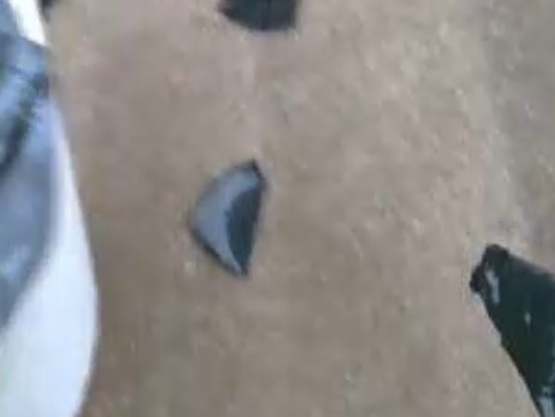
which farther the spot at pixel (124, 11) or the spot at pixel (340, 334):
spot at pixel (124, 11)
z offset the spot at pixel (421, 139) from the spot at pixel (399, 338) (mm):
66
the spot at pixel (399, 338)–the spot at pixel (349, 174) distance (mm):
97
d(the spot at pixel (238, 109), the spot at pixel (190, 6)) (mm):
92
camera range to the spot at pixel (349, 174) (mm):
445
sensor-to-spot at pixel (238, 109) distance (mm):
465
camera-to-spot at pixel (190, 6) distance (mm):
506
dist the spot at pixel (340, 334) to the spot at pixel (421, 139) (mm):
133
